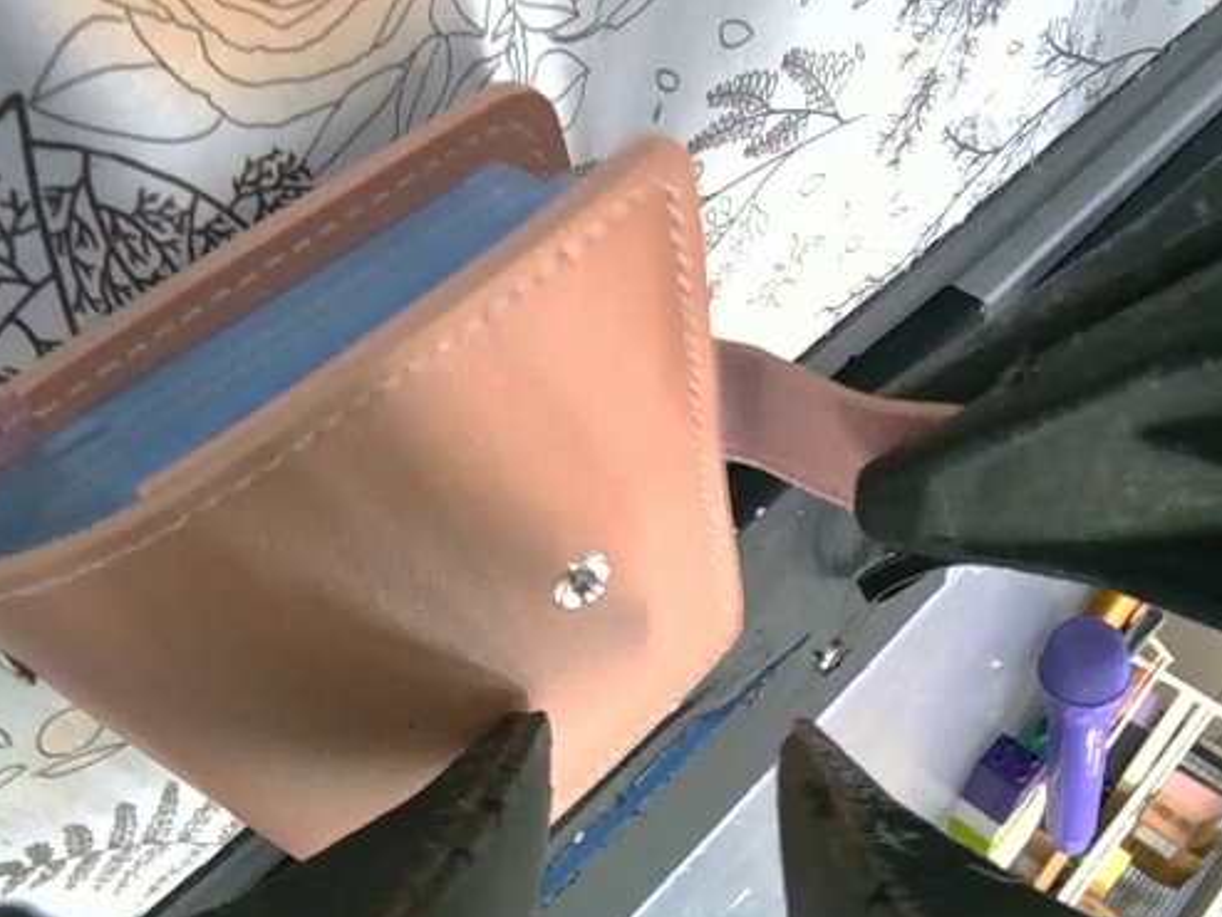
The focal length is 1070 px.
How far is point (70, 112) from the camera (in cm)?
8.5
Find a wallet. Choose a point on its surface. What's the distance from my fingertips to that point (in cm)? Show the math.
Where the fingertips would meet: pixel (656, 735), depth ≈ 14.9 cm
Wallet: pixel (328, 516), depth ≈ 9.6 cm
Ahead = object depth − fingertip depth = 9.6 − 14.9 = -5.3 cm
Right of the fingertips ≈ -2.9 cm
Down from the fingertips ≈ -2.6 cm
Distance = √(ahead² + right² + down²) = √((-5.3)² + (-2.9)² + (-2.6)²) = 6.6 cm
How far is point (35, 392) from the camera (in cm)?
9.0
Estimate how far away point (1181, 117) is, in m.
0.28
